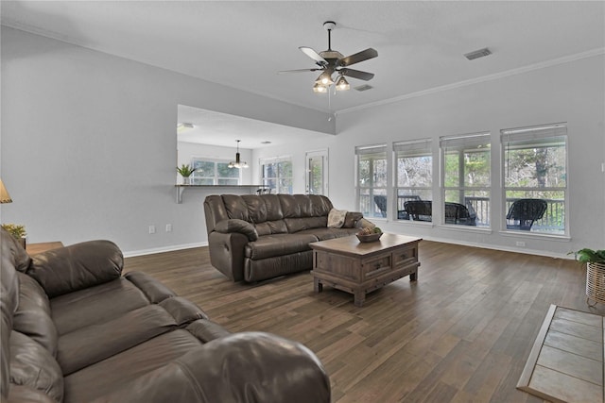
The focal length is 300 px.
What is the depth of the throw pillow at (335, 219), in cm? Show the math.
Endpoints: (335, 208), (331, 228)
Real size ~ 31.2 cm
Apparent size = sqrt((335 - 331)**2 + (228 - 208)**2) = 20 px
Depth = focal length * real size / apparent size = 300 * 31.2 / 20 = 468.0 cm
